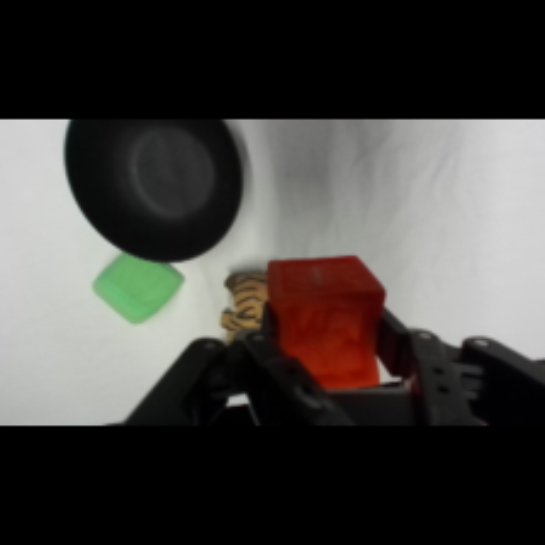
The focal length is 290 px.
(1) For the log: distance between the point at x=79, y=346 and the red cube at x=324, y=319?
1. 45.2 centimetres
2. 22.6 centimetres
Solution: 1.
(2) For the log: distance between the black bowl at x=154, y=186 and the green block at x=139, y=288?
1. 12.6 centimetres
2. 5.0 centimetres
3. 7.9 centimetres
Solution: 1.
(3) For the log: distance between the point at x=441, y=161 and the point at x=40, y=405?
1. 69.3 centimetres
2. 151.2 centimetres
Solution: 1.
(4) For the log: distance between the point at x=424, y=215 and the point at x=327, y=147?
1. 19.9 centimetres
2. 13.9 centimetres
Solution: 2.
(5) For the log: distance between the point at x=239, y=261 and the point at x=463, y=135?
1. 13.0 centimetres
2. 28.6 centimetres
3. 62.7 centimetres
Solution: 2.
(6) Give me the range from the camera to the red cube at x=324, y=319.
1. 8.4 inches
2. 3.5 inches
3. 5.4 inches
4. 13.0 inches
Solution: 3.
